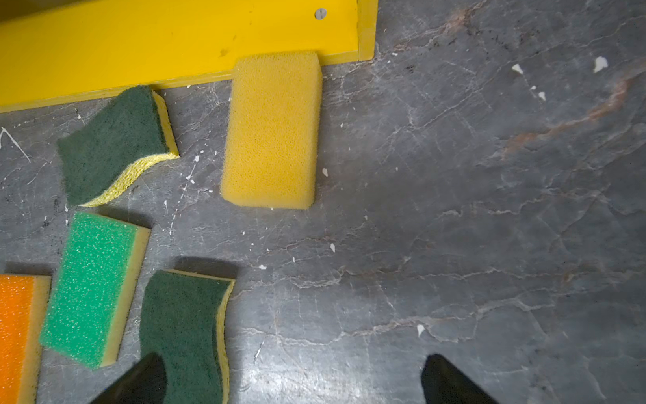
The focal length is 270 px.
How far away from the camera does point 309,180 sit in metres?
0.193

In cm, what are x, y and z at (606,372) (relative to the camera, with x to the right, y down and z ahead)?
(16.8, 9.6, 17.4)

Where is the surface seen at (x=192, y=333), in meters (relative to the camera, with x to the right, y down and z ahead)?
(-0.097, 0.091, 0.183)

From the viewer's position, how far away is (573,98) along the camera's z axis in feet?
0.666

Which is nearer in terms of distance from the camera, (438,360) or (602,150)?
(438,360)

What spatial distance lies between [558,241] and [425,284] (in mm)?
86

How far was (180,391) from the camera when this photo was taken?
17.8 cm

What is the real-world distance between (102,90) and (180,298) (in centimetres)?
21.9

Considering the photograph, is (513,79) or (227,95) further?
(227,95)

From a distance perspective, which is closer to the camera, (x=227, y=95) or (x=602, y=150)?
(x=602, y=150)

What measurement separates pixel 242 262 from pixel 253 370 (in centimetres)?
7.9

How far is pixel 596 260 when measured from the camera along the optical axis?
185 mm

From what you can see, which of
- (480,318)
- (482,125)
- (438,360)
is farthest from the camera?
(482,125)

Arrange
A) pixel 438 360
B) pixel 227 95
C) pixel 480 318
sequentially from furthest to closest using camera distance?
pixel 227 95 > pixel 480 318 > pixel 438 360

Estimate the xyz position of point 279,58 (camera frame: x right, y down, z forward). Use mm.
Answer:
(-36, -106, 211)

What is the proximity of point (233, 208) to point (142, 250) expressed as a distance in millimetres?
92

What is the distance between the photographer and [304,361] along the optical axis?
194 millimetres

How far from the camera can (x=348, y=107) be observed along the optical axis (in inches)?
8.80

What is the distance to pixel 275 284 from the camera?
20.7cm

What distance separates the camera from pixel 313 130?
20.1 cm

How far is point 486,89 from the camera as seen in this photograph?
0.212m

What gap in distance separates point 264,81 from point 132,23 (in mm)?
175

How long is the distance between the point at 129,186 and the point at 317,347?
0.222m
